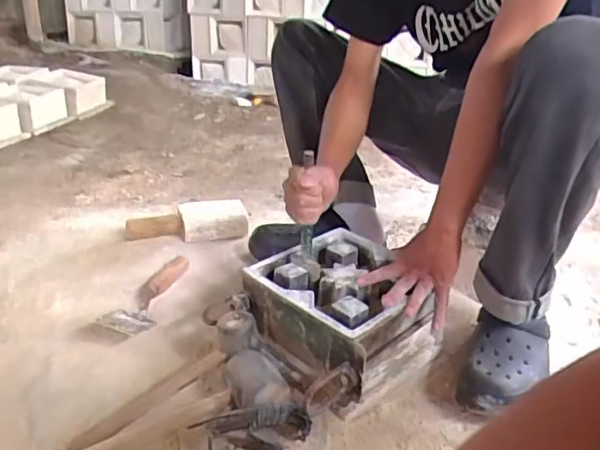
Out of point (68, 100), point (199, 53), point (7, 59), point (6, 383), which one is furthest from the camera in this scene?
point (199, 53)

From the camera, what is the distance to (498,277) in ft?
2.556

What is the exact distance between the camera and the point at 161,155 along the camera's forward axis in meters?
1.671

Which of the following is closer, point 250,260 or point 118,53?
point 250,260

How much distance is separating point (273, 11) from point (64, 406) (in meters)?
2.128

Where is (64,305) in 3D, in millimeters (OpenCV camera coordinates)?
(-387, 133, 929)

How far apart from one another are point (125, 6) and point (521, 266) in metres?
1.979

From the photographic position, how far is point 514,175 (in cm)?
72.2

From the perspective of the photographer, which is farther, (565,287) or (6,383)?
(565,287)

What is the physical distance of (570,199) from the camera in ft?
2.230

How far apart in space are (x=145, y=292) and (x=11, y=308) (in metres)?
0.212

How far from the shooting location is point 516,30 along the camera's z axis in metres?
0.745

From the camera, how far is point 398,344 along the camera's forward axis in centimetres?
83.8

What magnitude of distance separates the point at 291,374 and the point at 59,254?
0.535m

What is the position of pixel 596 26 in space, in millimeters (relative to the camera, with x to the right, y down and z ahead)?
(324, -217, 617)

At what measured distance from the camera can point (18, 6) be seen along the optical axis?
213.6cm

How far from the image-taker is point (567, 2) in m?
0.763

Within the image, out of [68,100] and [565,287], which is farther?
[68,100]

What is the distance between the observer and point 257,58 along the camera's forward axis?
249.4cm

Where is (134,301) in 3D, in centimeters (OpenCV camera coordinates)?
(-27.6, 12.8, 94.1)

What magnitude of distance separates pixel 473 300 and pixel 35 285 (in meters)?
0.788

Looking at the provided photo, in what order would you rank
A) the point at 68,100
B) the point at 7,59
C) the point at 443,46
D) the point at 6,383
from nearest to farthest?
the point at 6,383 → the point at 443,46 → the point at 68,100 → the point at 7,59

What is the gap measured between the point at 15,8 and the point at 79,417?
1.951 meters
